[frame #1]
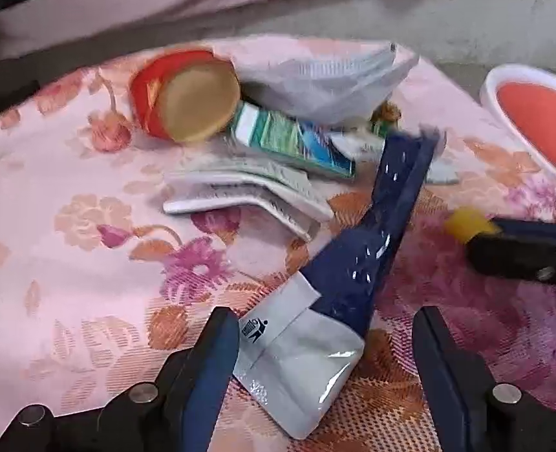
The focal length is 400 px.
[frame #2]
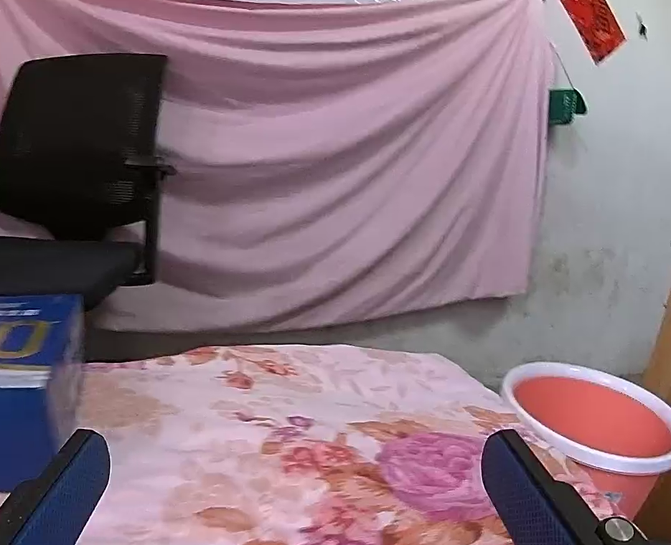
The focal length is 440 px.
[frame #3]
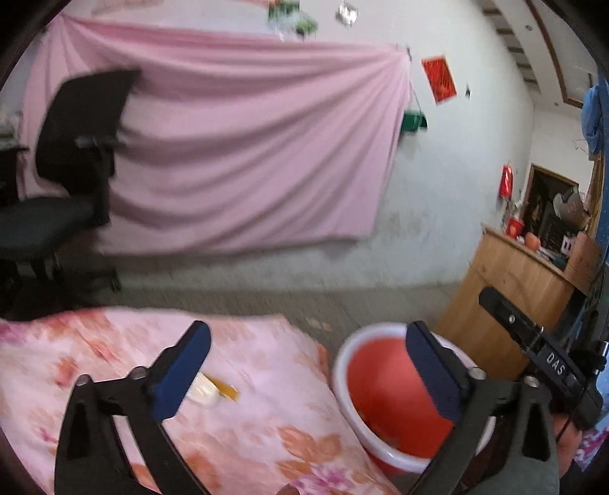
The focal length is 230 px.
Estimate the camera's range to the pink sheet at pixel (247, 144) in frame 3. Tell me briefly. I'd say 82.0 centimeters.
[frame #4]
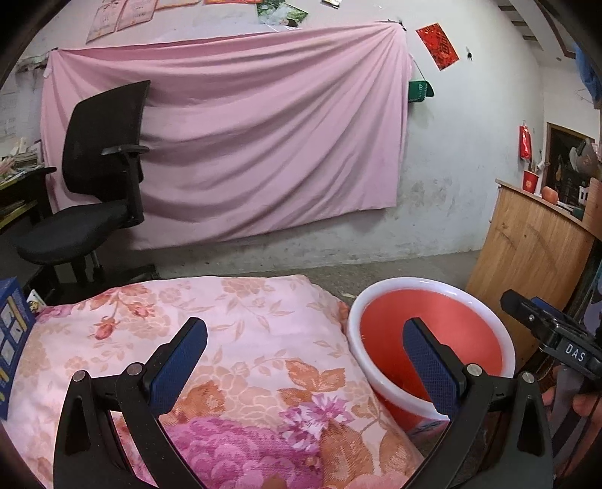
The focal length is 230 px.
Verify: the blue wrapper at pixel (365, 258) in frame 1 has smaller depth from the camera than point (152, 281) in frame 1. yes
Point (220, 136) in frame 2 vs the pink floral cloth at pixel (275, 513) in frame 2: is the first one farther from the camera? yes
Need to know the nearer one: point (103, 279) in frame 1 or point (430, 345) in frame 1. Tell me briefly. Point (430, 345) in frame 1 sits closer.
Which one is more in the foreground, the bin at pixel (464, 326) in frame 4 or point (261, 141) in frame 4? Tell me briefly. The bin at pixel (464, 326) in frame 4 sits closer.
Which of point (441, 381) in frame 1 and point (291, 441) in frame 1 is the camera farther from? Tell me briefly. Point (291, 441) in frame 1 is further.
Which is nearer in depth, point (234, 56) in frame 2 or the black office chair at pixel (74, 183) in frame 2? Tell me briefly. That's the black office chair at pixel (74, 183) in frame 2.
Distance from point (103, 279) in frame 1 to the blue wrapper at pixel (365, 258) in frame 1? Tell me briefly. Looks like 9.5 centimeters.
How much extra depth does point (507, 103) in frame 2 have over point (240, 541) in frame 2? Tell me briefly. By about 109.8 centimeters.
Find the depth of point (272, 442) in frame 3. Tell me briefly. I'd estimate 15.3 centimeters.
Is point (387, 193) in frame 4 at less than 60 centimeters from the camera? no
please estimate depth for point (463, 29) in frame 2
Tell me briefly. Depth: 122.4 centimeters.
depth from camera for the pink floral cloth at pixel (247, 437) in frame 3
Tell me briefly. Somewhere near 15.3 centimeters.
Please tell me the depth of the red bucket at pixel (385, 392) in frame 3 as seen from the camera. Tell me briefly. Around 40.8 centimeters.
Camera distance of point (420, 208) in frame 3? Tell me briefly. Maybe 141.4 centimeters.
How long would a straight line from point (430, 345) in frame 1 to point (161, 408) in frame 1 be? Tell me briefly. ~6.6 centimeters
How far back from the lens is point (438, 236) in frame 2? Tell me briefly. 131.4 centimeters from the camera.
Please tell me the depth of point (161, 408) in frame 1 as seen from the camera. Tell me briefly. Roughly 7.7 centimeters from the viewpoint.
